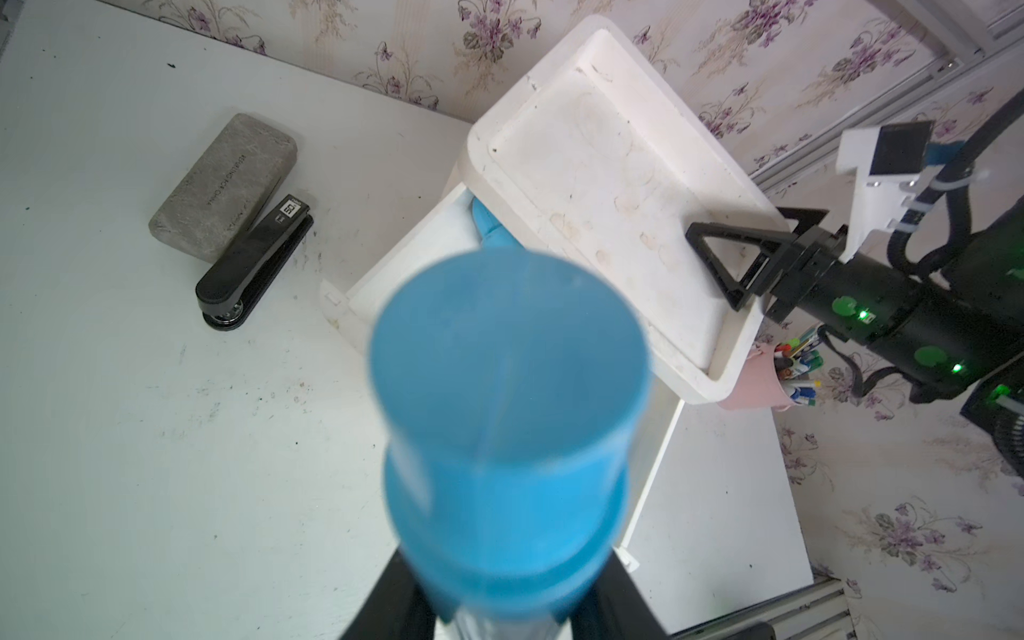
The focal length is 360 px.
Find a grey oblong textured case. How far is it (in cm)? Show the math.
Position in the image: (215, 203)
Endpoints: (178, 249), (274, 128)
Apparent span = sqrt((274 - 178)^2 + (249 - 128)^2) = 154 px
Actual span ≈ 15.9 cm
Distance from the camera = focal length * actual span / apparent span = 360 * 15.9 / 154 = 37.2 cm
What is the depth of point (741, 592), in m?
0.547
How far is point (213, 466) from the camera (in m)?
0.334
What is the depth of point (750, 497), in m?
0.608
